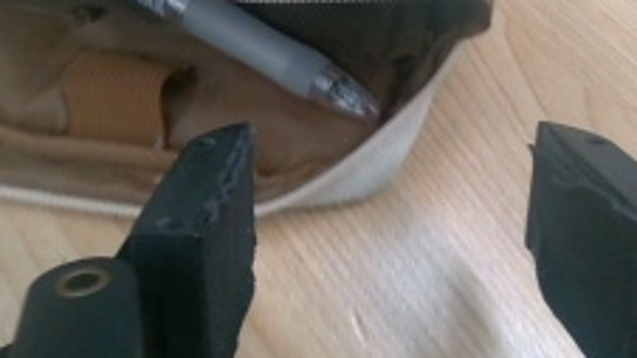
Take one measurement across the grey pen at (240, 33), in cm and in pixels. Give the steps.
True size: about 1.1 cm
Endpoints: (229, 56), (250, 16)
Apparent size = sqrt((250 - 229)^2 + (56 - 16)^2) = 45 px
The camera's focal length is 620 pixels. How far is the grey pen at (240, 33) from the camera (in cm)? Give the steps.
Depth = focal length * true size / apparent size = 620 * 1.1 / 45 = 15.2 cm
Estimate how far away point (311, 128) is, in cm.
14.3
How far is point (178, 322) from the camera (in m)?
0.07
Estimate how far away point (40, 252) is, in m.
0.14
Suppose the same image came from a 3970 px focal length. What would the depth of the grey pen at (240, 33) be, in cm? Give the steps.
Depth = focal length * true size / apparent size = 3970 * 1.1 / 45 = 97.0 cm
